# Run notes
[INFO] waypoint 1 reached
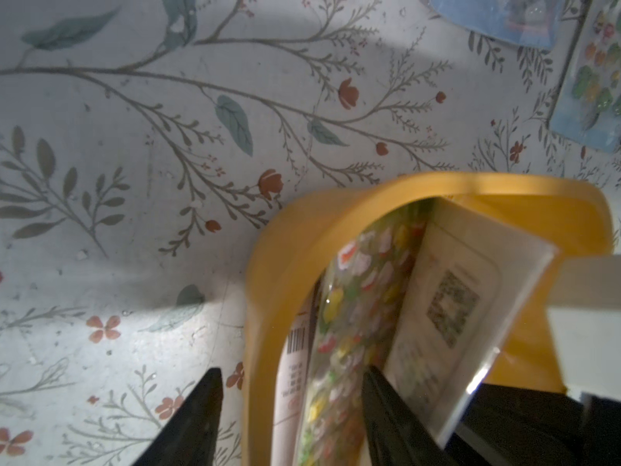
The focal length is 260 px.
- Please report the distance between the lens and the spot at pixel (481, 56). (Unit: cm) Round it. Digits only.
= 15
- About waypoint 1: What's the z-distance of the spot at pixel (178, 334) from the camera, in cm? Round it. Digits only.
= 11
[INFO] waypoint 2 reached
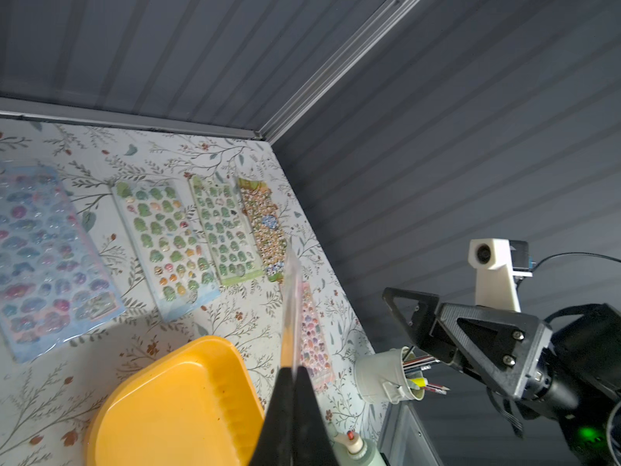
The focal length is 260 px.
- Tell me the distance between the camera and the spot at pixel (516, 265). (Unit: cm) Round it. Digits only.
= 28
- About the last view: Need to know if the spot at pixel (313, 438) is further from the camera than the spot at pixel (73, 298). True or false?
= false
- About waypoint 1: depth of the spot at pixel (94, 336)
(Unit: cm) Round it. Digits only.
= 10
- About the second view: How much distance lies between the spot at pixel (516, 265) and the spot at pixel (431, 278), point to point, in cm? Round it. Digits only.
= 37
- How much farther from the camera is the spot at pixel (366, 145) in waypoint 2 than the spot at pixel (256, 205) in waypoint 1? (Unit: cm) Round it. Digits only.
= 52
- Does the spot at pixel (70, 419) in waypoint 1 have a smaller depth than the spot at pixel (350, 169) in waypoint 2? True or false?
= true
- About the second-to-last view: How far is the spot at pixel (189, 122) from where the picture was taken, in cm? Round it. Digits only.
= 10
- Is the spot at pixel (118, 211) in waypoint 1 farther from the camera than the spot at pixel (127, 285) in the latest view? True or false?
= false
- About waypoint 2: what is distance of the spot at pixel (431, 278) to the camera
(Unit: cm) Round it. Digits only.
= 64
